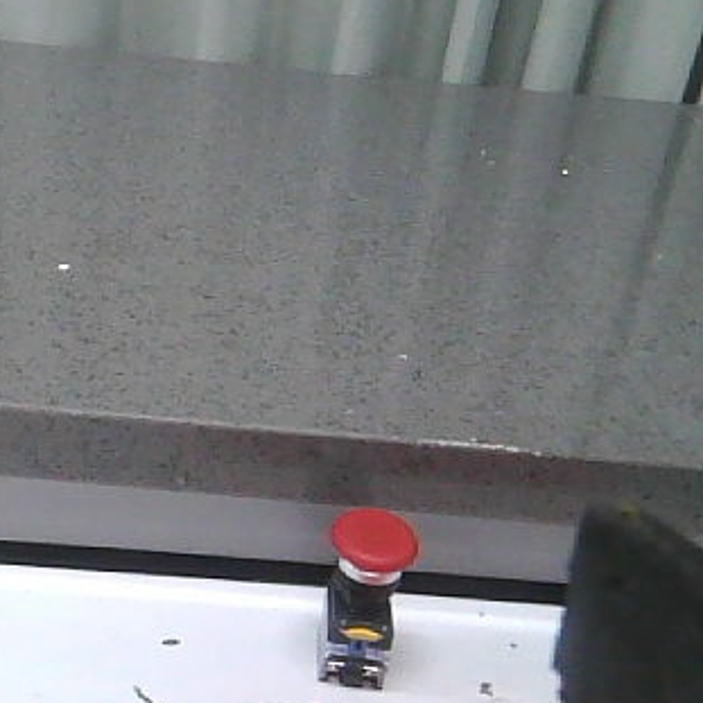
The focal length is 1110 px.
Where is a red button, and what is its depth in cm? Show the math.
Location: (376, 541)
Endpoints: (333, 541), (417, 541)
Span in pixels = 417 − 333 = 84 px
True span ≈ 3.7 cm
Depth = focal length × true span / span in pixels = 1110 × 3.7 / 84 = 48.9 cm
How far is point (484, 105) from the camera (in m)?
1.04
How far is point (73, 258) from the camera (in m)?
0.66
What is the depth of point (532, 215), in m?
0.79
